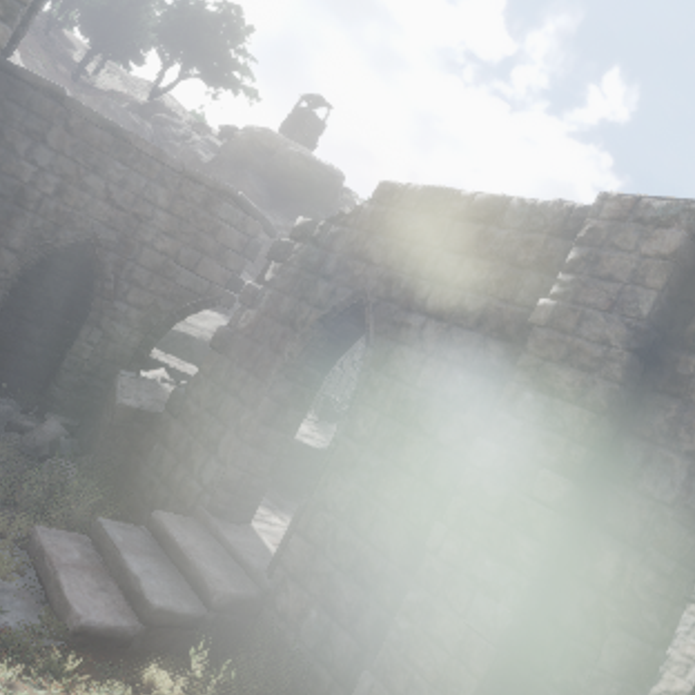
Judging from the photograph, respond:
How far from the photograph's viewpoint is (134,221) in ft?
50.7

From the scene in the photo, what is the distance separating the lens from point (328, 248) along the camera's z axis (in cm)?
1195

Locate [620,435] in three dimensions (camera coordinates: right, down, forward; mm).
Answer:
(2683, 854, 6659)

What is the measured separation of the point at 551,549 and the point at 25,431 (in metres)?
11.0

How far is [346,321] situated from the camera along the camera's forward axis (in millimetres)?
11110

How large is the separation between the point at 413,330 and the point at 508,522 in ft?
11.2

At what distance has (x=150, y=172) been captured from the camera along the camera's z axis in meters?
15.4

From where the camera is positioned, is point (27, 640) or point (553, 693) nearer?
point (553, 693)

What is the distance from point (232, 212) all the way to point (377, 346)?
7.44 m

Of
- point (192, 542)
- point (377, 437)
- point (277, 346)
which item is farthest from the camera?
point (277, 346)

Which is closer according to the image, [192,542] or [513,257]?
[513,257]

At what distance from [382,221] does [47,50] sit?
63505mm

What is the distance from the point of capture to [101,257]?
15.3 metres

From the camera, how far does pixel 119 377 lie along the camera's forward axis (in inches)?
578

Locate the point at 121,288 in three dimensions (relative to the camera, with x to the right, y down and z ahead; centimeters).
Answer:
(-453, -126, 1563)

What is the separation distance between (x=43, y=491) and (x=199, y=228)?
250 inches

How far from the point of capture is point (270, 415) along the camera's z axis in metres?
11.4

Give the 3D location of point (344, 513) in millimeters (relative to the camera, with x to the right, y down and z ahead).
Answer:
(29, 2086, 9226)

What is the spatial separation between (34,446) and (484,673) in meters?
10.4

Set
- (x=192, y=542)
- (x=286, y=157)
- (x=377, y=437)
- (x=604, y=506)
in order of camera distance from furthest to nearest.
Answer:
(x=286, y=157) → (x=192, y=542) → (x=377, y=437) → (x=604, y=506)

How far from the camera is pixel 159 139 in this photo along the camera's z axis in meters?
41.0

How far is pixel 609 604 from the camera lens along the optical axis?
6142 millimetres
